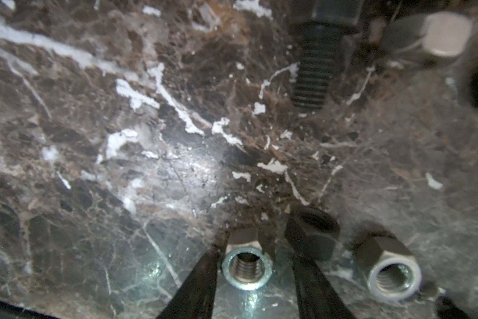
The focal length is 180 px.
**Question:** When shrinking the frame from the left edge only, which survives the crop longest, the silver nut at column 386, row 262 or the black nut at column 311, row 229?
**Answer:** the silver nut

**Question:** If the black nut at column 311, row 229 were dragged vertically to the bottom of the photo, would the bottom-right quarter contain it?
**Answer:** yes

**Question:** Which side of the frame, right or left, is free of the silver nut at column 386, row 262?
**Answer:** left

